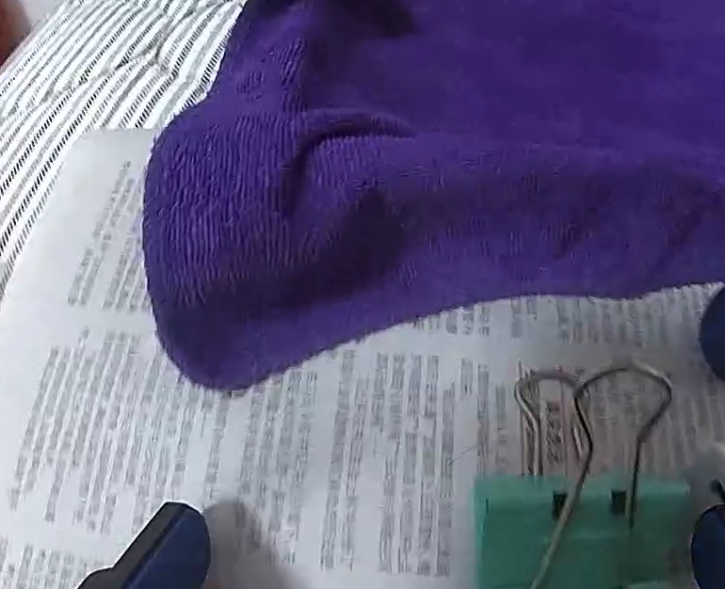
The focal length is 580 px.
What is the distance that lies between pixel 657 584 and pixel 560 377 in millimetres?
54

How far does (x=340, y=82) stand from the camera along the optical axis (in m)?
0.15

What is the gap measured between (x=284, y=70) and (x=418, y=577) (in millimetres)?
122

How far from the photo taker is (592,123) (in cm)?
17.4

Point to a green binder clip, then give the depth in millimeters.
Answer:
(580, 543), 95 millimeters

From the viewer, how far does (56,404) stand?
131mm

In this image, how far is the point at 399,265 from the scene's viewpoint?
0.433 ft

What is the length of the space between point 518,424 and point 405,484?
29 millimetres

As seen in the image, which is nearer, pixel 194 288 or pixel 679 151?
pixel 194 288

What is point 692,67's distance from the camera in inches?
7.77

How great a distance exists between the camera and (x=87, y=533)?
0.369ft

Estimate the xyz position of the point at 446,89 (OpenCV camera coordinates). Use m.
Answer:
(0.026, -0.068, 0.181)

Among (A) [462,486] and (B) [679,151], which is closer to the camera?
(A) [462,486]

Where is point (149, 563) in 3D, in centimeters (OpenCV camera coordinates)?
(-3.8, 4.4, 8.6)

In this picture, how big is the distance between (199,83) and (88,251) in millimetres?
84

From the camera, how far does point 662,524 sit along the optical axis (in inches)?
3.68

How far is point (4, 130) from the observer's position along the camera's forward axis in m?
0.21

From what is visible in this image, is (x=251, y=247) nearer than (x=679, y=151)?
Yes

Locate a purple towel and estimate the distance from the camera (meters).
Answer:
(556, 115), 0.176 meters
